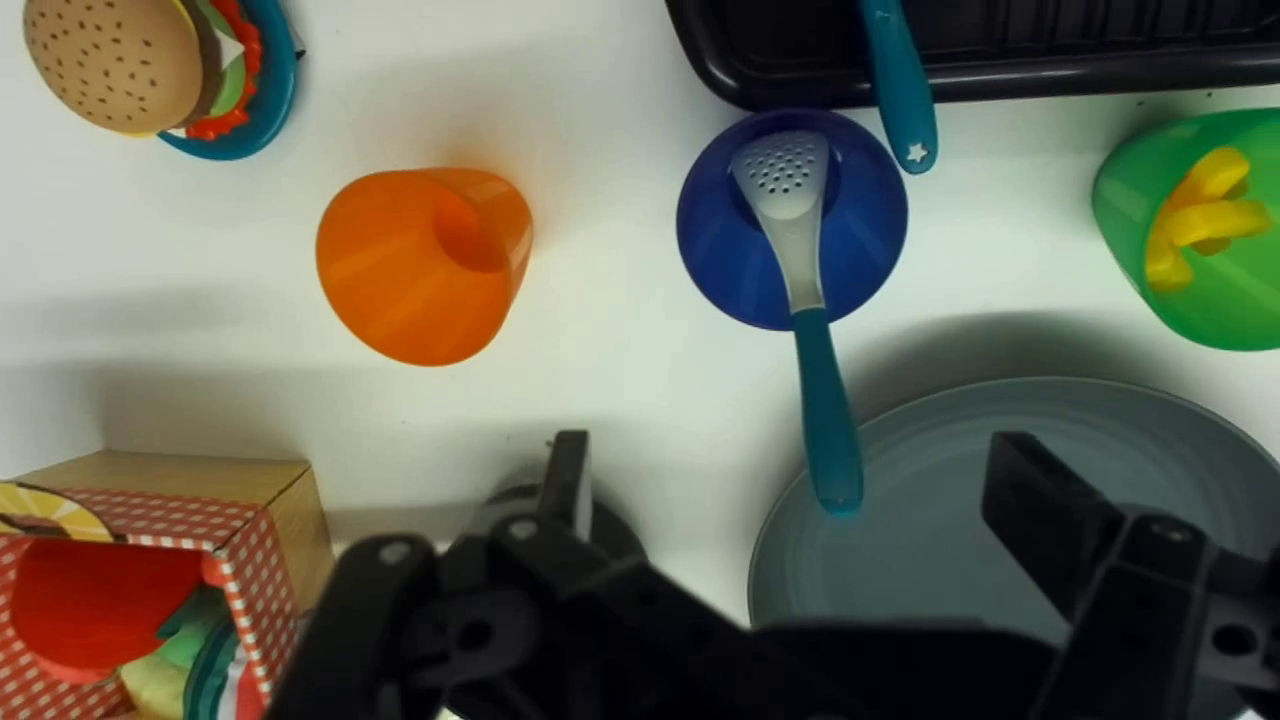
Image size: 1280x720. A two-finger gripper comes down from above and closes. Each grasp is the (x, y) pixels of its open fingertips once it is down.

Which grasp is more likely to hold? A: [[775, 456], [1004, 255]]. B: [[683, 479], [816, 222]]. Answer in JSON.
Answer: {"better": "A", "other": "misses"}

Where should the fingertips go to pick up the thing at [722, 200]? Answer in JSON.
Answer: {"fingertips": [[614, 276], [867, 445]]}

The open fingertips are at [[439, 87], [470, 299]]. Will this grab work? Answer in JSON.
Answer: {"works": false, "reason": "finger_hits_object"}

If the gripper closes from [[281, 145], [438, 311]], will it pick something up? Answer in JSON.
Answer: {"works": false, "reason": "finger_hits_object"}

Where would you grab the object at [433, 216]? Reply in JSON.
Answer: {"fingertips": [[371, 161], [507, 333]]}

